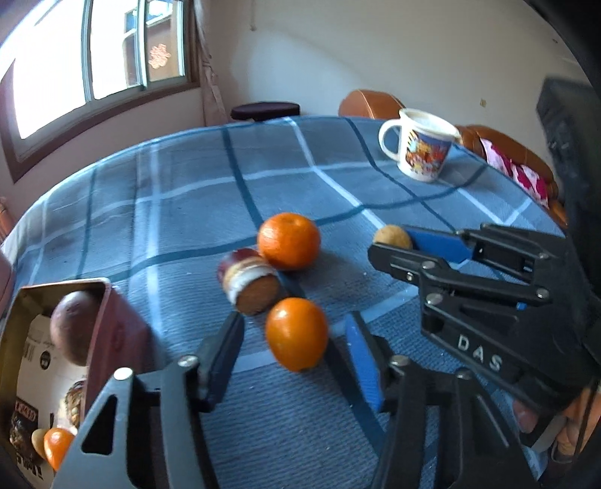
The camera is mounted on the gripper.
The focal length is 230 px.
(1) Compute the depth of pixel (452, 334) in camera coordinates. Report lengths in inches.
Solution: 2.6 inches
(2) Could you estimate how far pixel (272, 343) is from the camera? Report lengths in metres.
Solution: 0.110 metres
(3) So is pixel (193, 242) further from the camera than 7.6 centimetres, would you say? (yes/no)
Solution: Yes
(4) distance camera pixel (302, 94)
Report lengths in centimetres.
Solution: 194.4 centimetres
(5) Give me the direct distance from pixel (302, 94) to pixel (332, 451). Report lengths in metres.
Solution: 2.461 metres
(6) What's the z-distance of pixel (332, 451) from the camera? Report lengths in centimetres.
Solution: 8.1 centimetres
